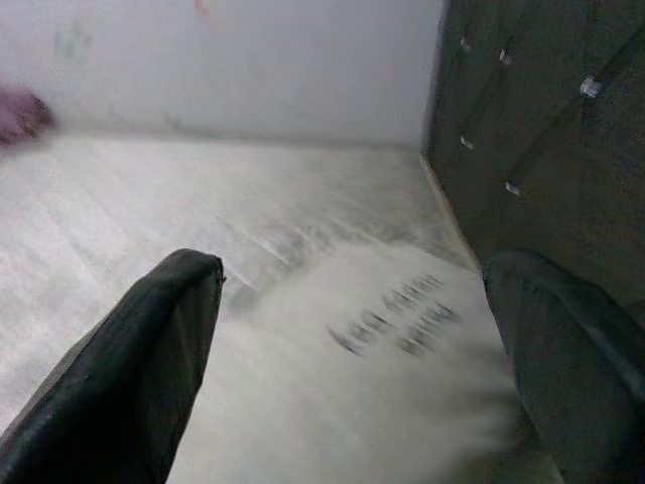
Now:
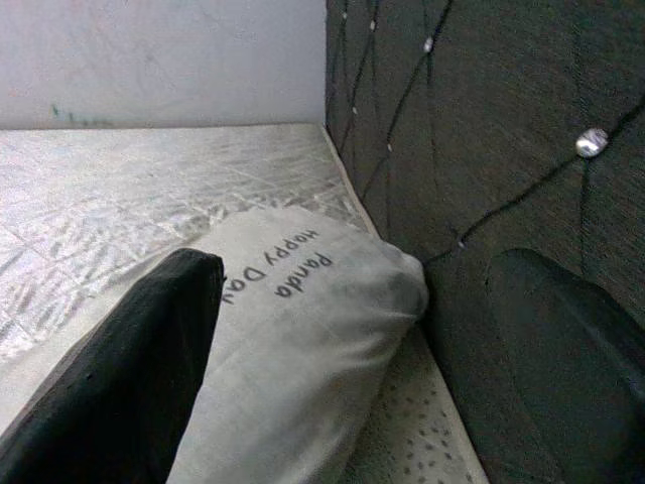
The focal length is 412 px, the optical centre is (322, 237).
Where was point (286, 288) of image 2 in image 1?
[413, 343]
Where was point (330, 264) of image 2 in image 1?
[455, 319]
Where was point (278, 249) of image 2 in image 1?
[398, 294]
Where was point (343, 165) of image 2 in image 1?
[444, 198]
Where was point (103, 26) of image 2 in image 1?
[221, 43]
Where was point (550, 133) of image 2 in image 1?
out of view
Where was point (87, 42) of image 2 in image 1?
[204, 57]
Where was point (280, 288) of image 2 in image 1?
[407, 343]
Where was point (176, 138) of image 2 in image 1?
[274, 152]
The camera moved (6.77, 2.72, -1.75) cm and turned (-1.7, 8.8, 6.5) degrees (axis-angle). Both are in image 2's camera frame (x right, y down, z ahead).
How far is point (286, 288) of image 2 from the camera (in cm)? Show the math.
Same point in image 1: (413, 343)
Lens distortion: small
Without the rotation = (413, 343) rotated by (1.7, -8.8, -6.5) degrees = (358, 321)
Parallax in x = 358 − 286 = 72 px
Pixels from centre = 358 − 322 = 36 px
Depth = (focal length × move right − pixels from centre × move ahead) / parallax = (412 × 6.77 − 36 × (-1.75)) / 72 = (2789.24 − (-63)) / 72 = 2852.24 / 72 = 39.6 cm
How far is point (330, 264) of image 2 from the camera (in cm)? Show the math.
Same point in image 1: (455, 319)
Lens distortion: small
Without the rotation = (455, 319) rotated by (1.7, -8.8, -6.5) degrees = (395, 292)
Parallax in x = 395 − 330 = 65 px
Pixels from centre = 395 − 322 = 73 px
Depth = (focal length × move right − pixels from centre × move ahead) / parallax = (412 × 6.77 − 73 × (-1.75)) / 65 = (2789.24 − (-127.75)) / 65 = 2916.99 / 65 = 44.9 cm
